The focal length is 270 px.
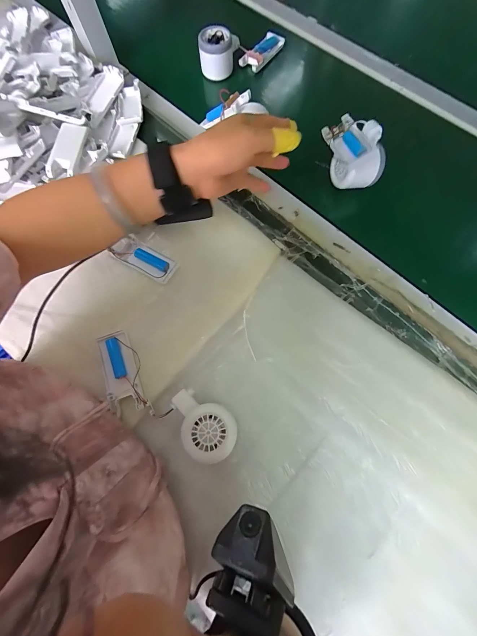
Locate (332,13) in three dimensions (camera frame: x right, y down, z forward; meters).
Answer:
(0.246, -0.791, 0.708)

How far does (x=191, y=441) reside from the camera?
27.8 centimetres

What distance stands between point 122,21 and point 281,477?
142.1 centimetres

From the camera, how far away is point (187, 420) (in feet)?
0.932

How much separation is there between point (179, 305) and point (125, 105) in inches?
15.22

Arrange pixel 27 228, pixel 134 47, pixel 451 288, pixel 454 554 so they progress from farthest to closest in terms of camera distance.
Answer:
pixel 134 47 > pixel 451 288 > pixel 454 554 > pixel 27 228

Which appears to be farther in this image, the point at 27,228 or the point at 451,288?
the point at 451,288

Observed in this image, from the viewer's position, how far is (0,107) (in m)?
0.383

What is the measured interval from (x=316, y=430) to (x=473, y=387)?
19.5 centimetres

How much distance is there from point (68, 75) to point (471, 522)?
83.8 centimetres

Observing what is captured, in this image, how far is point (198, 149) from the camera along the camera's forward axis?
0.251 m

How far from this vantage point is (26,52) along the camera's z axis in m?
0.437

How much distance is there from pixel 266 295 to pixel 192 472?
234 mm

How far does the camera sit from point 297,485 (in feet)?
1.015

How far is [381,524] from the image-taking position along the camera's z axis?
291 millimetres

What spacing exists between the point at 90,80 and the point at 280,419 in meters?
0.625

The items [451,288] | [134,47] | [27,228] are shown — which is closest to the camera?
[27,228]

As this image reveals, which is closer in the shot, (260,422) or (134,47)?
(260,422)

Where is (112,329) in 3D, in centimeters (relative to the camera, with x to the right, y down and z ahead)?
(-16.3, 1.5, 35.1)

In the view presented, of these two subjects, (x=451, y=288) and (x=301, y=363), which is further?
(x=451, y=288)

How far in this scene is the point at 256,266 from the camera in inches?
14.93

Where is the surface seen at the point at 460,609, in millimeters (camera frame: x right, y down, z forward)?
(218, 286, 267)

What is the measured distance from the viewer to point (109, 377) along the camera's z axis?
33.7cm
